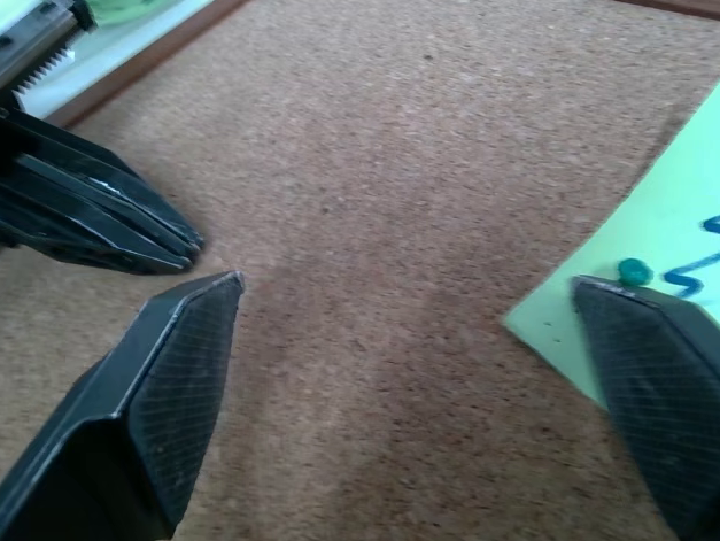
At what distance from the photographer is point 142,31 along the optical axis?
0.793ft

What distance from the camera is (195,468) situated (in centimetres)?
7.3

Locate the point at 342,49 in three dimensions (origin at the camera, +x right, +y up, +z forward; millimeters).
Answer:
(-7, 92, 185)

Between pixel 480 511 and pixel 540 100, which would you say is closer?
pixel 480 511

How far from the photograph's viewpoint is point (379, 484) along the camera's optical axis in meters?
0.10

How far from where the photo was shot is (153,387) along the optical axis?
6.1 cm

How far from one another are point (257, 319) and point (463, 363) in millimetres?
56

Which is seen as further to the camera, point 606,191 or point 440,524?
point 606,191

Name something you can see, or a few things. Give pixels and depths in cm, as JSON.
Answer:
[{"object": "green pin", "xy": [635, 271], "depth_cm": 10.6}]

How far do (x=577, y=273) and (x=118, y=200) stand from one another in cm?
12.6

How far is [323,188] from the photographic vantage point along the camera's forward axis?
0.477ft

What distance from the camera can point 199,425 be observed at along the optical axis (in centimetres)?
7.4

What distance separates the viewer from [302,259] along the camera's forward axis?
5.19 inches

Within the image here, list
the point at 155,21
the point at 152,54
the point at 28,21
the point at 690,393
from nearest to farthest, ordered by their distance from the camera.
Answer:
the point at 690,393 < the point at 28,21 < the point at 152,54 < the point at 155,21

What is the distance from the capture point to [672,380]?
0.07 meters

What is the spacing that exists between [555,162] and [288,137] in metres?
0.09

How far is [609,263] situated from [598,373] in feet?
0.10

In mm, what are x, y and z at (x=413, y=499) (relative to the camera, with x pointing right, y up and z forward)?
(11, -47, 93)
